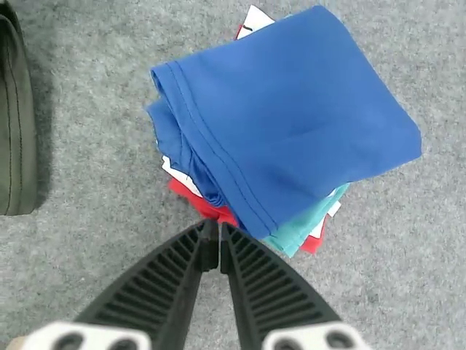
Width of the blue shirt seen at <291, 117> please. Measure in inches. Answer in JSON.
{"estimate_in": 6.6}
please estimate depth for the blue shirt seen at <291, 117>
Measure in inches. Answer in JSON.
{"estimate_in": 9.5}
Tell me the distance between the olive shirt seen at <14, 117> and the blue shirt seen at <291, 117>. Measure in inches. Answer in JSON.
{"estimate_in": 8.5}
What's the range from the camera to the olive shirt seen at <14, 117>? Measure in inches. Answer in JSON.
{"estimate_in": 10.1}
